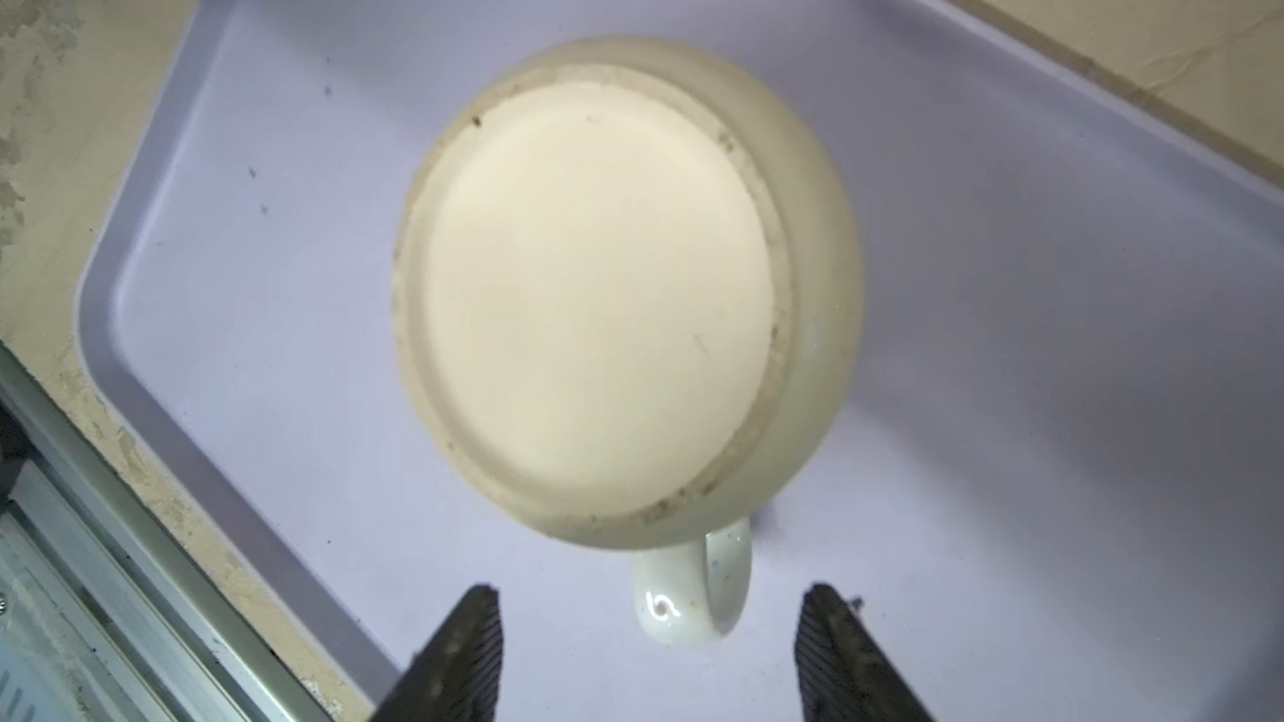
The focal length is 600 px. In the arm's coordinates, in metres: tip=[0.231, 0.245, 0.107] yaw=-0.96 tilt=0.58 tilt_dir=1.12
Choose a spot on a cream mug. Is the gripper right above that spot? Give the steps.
Cream mug: at (617, 296)
Going straight down, the gripper lands at: (690, 548)
Offset right in the picture ≈ -0.002 m
Offset up in the picture ≈ 0.049 m
Picture right, in the arm's axes = (cos(yaw), sin(yaw)) = (cos(-0.96), sin(-0.96)) = (0.574, -0.819)
Picture up, in the arm's axes = (-sin(yaw), cos(yaw)) = (0.819, 0.574)
Move = offset right × picture right + offset up × picture up = -0.002 × (0.574, -0.819) + 0.049 × (0.819, 0.574) = (0.039, 0.030) m
Goal = tip + move = (0.231, 0.245) + (0.039, 0.030) = (0.270, 0.275) m
Length of the move = √(0.039² + 0.030²) = 0.049 m
Lined up (within 0.02 m)? 0.049 ≥ 0.02, so no
